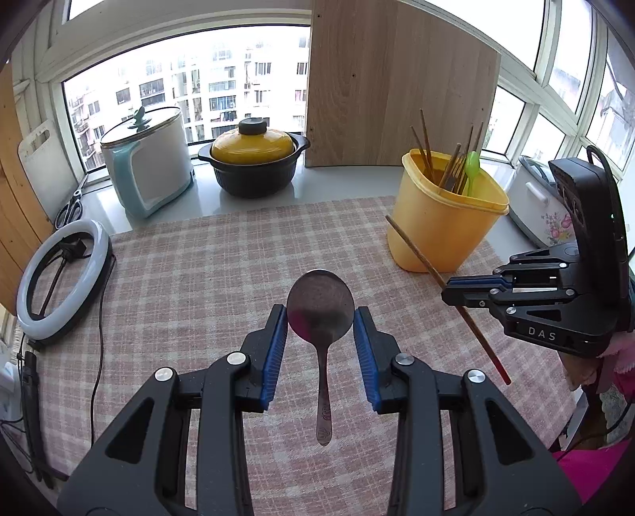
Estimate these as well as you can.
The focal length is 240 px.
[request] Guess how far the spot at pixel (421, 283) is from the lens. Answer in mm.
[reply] 319 millimeters.
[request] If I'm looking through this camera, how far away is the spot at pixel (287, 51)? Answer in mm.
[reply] 408 millimeters.
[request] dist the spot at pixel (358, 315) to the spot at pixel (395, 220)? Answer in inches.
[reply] 9.6 inches.
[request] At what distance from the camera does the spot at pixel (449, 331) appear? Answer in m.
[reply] 0.271 meters.
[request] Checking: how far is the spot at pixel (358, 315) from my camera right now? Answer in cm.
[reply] 11.2 centimeters.
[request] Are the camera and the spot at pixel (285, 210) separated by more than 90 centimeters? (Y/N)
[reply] N.
